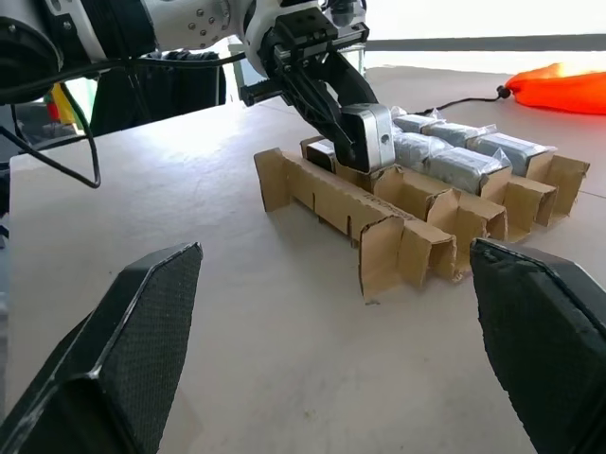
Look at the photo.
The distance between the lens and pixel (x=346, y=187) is 0.251m.
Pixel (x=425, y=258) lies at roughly 0.199m from the camera.
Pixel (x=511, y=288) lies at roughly 0.078m from the camera.
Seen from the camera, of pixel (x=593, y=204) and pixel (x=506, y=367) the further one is pixel (x=593, y=204).
